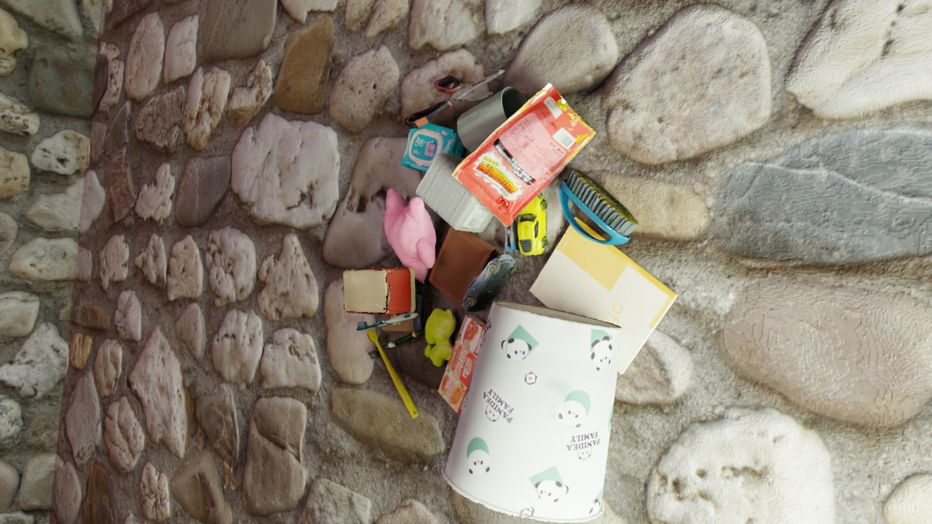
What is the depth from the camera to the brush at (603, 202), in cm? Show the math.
Edges: (560, 183), (627, 241)
Real span across the view ≈ 13.2 cm
Span in the image = sqrt((627 - 560)^2 + (241 - 183)^2) = 89 px
Focal length ≈ 670 px
Depth = focal length * real span / span in the image = 670 * 13.2 / 89 = 99.4 cm
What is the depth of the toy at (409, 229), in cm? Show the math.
Edges: (392, 188), (423, 281)
Real span across the view ≈ 18.1 cm
Span in the image = sqrt((423 - 392)^2 + (281 - 188)^2) = 98 px
Depth = focal length * real span / span in the image = 670 * 18.1 / 98 = 123.7 cm
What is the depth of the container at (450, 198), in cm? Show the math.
Edges: (428, 168), (489, 222)
Real span across the view ≈ 14.0 cm
Span in the image = sqrt((489 - 428)^2 + (222 - 168)^2) = 81 px
Depth = focal length * real span / span in the image = 670 * 14.0 / 81 = 115.8 cm
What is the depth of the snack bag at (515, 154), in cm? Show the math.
Edges: (569, 105), (477, 199)
Real span across the view ≈ 20.5 cm
Span in the image = sqrt((569 - 477)^2 + (199 - 105)^2) = 132 px
Depth = focal length * real span / span in the image = 670 * 20.5 / 132 = 104.1 cm
